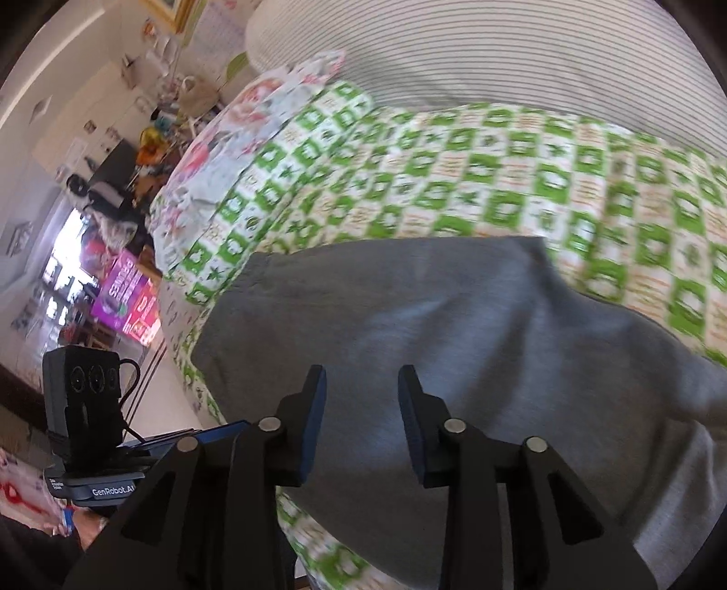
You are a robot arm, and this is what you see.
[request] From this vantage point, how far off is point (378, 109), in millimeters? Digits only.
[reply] 389
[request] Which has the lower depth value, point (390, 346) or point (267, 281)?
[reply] point (390, 346)
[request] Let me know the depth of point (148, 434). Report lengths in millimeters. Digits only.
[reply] 1183
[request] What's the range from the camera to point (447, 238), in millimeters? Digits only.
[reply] 210
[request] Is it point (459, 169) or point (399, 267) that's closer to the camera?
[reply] point (399, 267)
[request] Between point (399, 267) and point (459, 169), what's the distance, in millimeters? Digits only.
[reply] 141
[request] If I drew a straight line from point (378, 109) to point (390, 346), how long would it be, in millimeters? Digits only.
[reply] 404
